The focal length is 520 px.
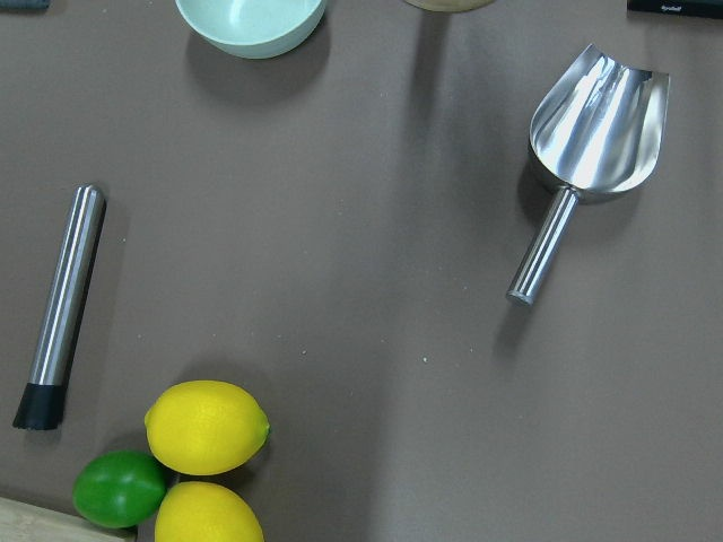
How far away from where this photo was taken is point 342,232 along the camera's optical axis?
1.443ft

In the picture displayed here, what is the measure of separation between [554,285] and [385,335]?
14.0 centimetres

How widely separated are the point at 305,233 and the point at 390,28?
0.20 meters

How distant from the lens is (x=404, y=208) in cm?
43.9

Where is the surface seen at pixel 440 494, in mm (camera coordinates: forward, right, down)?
(394, 58, 170)

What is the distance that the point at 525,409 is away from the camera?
40.0cm

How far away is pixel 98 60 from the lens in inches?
19.50

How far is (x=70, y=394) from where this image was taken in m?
0.44

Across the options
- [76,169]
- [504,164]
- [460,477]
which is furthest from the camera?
[76,169]

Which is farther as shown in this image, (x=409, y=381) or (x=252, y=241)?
(x=252, y=241)

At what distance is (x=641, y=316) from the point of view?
0.40 meters

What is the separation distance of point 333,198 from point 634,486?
320mm

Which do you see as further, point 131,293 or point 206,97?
point 206,97

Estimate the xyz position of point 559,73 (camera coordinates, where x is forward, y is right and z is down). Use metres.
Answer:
(0.448, 0.169, -0.168)

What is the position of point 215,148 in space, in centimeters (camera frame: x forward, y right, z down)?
(46.6, -13.2, -10.8)

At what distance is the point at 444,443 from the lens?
0.40 m

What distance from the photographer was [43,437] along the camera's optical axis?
43.1 cm

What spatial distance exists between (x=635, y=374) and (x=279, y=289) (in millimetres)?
286

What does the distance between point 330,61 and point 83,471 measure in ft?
1.28

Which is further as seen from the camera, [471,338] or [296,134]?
[296,134]

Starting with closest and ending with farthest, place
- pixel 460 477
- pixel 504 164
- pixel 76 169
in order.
pixel 460 477
pixel 504 164
pixel 76 169

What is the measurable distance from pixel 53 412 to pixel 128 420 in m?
0.06

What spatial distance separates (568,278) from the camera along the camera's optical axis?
0.41 meters
